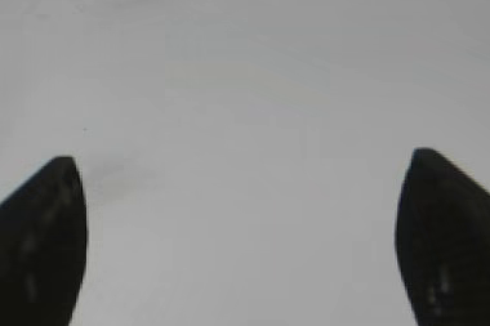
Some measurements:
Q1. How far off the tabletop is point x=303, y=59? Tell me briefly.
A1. It's 0 millimeters up.

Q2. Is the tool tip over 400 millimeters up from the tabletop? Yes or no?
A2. no

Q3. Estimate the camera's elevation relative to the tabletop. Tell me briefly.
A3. The camera is at 335 millimeters.

